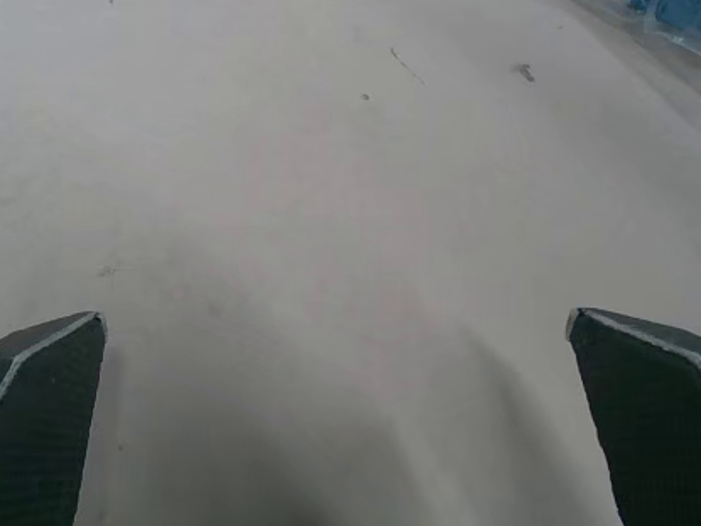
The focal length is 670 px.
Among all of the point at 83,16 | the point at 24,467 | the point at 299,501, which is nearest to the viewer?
the point at 24,467

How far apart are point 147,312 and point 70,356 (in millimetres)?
34

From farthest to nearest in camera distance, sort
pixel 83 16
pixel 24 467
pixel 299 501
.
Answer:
pixel 83 16 > pixel 299 501 > pixel 24 467

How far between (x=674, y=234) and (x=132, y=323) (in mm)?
124

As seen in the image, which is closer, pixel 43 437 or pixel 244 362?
pixel 43 437

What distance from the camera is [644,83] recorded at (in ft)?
0.662

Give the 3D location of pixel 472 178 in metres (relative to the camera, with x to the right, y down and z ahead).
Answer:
(0.028, -0.019, 0.159)

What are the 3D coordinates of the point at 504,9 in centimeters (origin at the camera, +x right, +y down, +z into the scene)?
(4.6, -7.7, 21.1)

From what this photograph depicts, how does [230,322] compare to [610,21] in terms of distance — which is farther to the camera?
[610,21]

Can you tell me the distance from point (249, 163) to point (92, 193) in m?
0.034

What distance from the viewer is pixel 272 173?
146 mm

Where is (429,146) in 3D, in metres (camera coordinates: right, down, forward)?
(0.019, -0.028, 0.163)

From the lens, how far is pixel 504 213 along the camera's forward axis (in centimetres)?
15.4

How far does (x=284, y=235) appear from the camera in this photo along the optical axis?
0.136m

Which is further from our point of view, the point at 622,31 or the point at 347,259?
the point at 622,31

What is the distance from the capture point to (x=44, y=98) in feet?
0.472

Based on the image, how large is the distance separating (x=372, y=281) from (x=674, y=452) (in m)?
0.066

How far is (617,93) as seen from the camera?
19.6 cm

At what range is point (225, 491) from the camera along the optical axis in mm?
100

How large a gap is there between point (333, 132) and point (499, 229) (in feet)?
0.144

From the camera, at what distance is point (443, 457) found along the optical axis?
11.2 cm

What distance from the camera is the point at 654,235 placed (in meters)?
0.161

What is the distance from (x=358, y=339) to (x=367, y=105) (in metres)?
0.069
